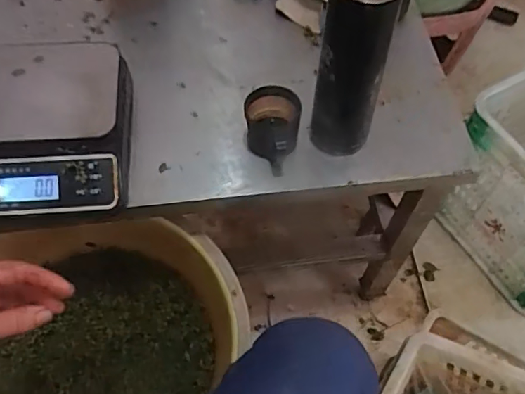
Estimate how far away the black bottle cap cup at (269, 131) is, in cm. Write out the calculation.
Edges: (287, 88), (273, 174)
Actual size ~ 9.9 cm
Size in pixels = sqrt((287 - 273)**2 + (174 - 88)**2) = 87 px
Focal length ~ 510 px
Depth = focal length * actual size / size in pixels = 510 * 9.9 / 87 = 58.0 cm
